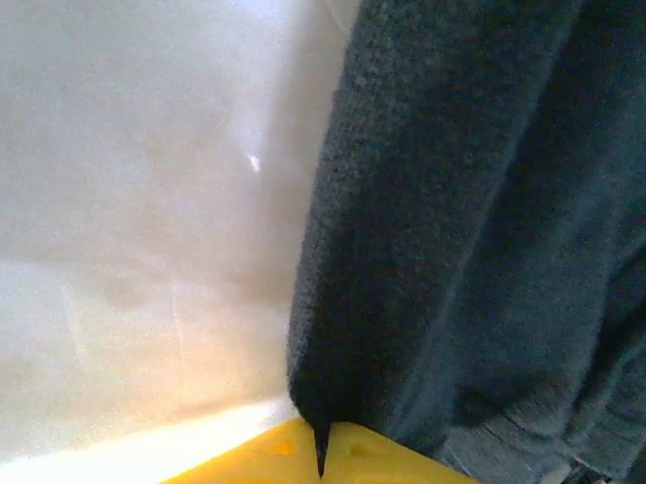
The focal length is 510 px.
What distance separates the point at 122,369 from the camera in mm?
81

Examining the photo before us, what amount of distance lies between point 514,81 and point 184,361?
71 millimetres

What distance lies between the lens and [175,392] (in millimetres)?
91

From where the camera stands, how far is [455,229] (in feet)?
0.300

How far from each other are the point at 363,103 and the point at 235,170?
0.073 feet

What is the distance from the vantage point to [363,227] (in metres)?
0.087

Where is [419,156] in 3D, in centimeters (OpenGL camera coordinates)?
(1.6, 1.4, -8.4)

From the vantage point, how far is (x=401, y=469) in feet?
0.234

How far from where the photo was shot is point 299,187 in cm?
7.6

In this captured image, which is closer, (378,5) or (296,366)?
(378,5)

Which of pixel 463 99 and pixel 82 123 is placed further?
pixel 463 99

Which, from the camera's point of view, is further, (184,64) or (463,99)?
(463,99)

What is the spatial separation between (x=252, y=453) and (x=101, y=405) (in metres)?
0.028

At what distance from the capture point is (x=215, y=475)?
7.0 cm

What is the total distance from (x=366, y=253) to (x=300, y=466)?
3.7 centimetres

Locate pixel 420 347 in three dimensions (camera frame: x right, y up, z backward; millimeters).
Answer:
(19, -21, -100)

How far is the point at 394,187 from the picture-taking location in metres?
0.085

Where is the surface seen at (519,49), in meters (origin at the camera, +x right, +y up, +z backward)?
(0.030, 0.029, -0.079)

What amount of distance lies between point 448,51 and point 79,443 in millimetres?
87

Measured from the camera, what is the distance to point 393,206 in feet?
0.285
